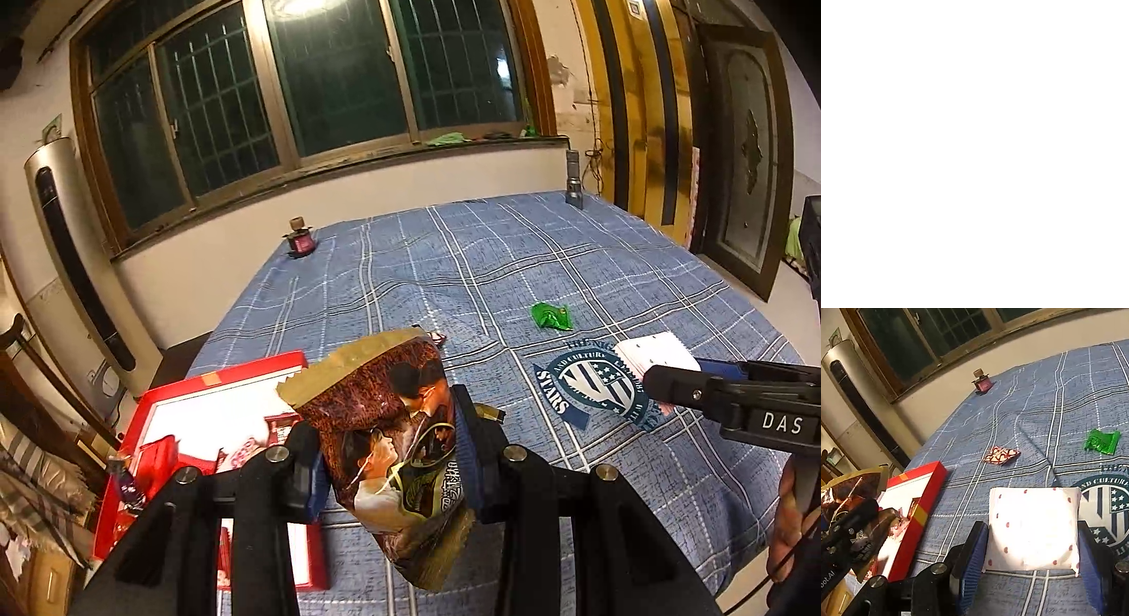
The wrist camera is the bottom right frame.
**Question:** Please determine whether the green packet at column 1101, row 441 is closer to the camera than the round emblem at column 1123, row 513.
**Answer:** No

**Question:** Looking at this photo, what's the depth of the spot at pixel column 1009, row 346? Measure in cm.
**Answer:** Roughly 136.0cm

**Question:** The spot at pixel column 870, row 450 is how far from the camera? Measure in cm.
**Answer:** Roughly 224.8cm

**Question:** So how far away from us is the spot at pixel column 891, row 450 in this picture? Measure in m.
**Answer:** Roughly 2.091m

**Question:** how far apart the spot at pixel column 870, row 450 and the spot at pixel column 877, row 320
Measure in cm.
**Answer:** Roughly 137.9cm

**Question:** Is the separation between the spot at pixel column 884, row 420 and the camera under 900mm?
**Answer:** No

